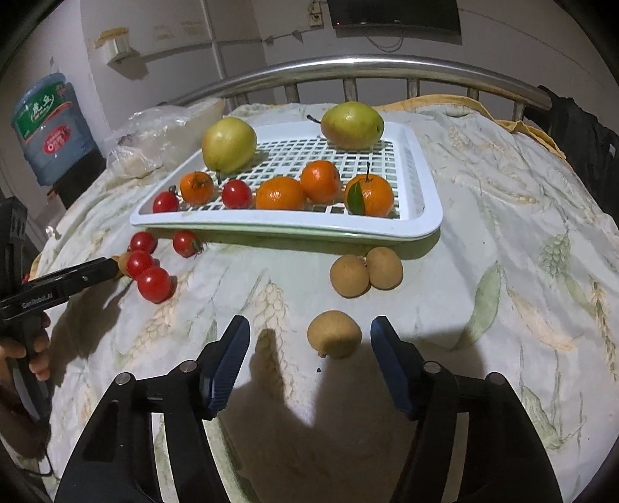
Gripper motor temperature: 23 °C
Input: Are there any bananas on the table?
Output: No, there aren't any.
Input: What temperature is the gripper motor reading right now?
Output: 23 °C
Input: Where along the depth axis is pixel 174,318, counting from the camera? Use a full sentence.
Output: The photo places pixel 174,318 at a depth of 15.5cm.
Input: Say the depth of the white perforated plastic tray at 421,174. Use a full sentence.
Output: The white perforated plastic tray at 421,174 appears at a camera distance of 18.0cm.
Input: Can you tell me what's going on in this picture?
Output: A gripper's dark jaws reach toward a small round brown fruit on a patterned cloth, with more fruit and a basket behind it and another hand-held gripper at the left.
Input: From the camera, how far is pixel 435,252? Use a full sentence.
Output: Seen from the camera, pixel 435,252 lies at a depth of 15.9cm.
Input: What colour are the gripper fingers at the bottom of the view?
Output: Black.
